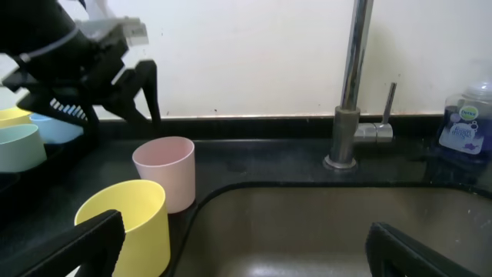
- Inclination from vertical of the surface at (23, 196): 2°
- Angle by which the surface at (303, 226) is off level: 86°
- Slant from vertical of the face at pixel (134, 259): 1°
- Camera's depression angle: 28°
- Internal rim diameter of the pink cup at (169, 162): 6.6 centimeters
